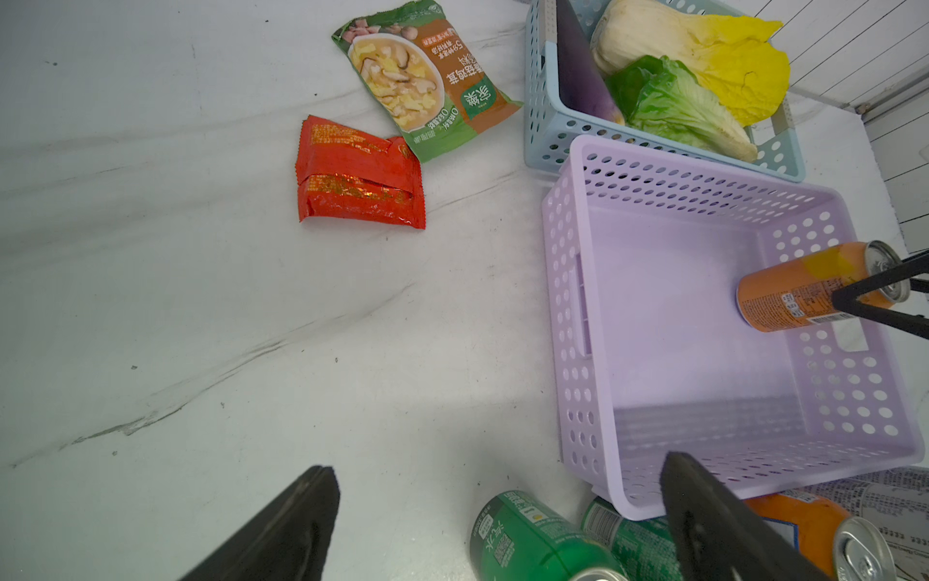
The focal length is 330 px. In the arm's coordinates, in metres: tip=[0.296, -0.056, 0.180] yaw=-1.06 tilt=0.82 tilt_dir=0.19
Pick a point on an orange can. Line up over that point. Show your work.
Orange can: at (782, 295)
Going straight down, the gripper lands at: (406, 427)
Gap right in the image: about 0.353 m
Gap up in the image: about 0.110 m
Image right, in the arm's axes = (cos(yaw), sin(yaw)) = (cos(-1.06), sin(-1.06)) = (0.489, -0.872)
Image up, in the arm's axes = (-sin(yaw), cos(yaw)) = (0.872, 0.489)
Move = gap right * image right + gap up * image up = 0.353 * (0.489, -0.872) + 0.110 * (0.872, 0.489) = (0.269, -0.254) m
Target = tip + move = (0.296, -0.056) + (0.269, -0.254) = (0.565, -0.310) m
Distance to move = sqrt(0.269^2 + (-0.254)^2) = 0.370 m
Lined up to begin with (within 0.02 m)? 0.370 >= 0.02, so no
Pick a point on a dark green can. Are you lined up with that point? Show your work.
Dark green can: at (527, 543)
Going straight down, the gripper lands at: (406, 427)
Gap right in the image: about 0.061 m
Gap up in the image: about -0.053 m
Image right, in the arm's axes = (cos(yaw), sin(yaw)) = (cos(-1.06), sin(-1.06)) = (0.489, -0.872)
Image up, in the arm's axes = (-sin(yaw), cos(yaw)) = (0.872, 0.489)
Move = gap right * image right + gap up * image up = 0.061 * (0.489, -0.872) + (-0.053) * (0.872, 0.489) = (-0.016, -0.079) m
Target = tip + move = (0.296, -0.056) + (-0.016, -0.079) = (0.280, -0.135) m
Distance to move = sqrt((-0.016)^2 + (-0.079)^2) = 0.081 m
Lined up (within 0.02 m)? 0.081 >= 0.02, so no
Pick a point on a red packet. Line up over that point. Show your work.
Red packet: at (359, 174)
Going straight down, the gripper lands at: (406, 427)
Gap right in the image: about -0.051 m
Gap up in the image: about 0.177 m
Image right, in the arm's axes = (cos(yaw), sin(yaw)) = (cos(-1.06), sin(-1.06)) = (0.489, -0.872)
Image up, in the arm's axes = (-sin(yaw), cos(yaw)) = (0.872, 0.489)
Move = gap right * image right + gap up * image up = -0.051 * (0.489, -0.872) + 0.177 * (0.872, 0.489) = (0.129, 0.131) m
Target = tip + move = (0.296, -0.056) + (0.129, 0.131) = (0.425, 0.075) m
Distance to move = sqrt(0.129^2 + 0.131^2) = 0.184 m
Lined up to begin with (within 0.02 m)? 0.184 >= 0.02, so no
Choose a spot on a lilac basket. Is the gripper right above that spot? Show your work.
Lilac basket: at (788, 412)
Going straight down, the gripper lands at: (406, 427)
Gap right in the image: about 0.407 m
Gap up in the image: about 0.005 m
Image right, in the arm's axes = (cos(yaw), sin(yaw)) = (cos(-1.06), sin(-1.06)) = (0.489, -0.872)
Image up, in the arm's axes = (-sin(yaw), cos(yaw)) = (0.872, 0.489)
Move = gap right * image right + gap up * image up = 0.407 * (0.489, -0.872) + 0.005 * (0.872, 0.489) = (0.203, -0.352) m
Target = tip + move = (0.296, -0.056) + (0.203, -0.352) = (0.499, -0.408) m
Distance to move = sqrt(0.203^2 + (-0.352)^2) = 0.406 m
Lined up (within 0.02 m)? 0.406 >= 0.02, so no
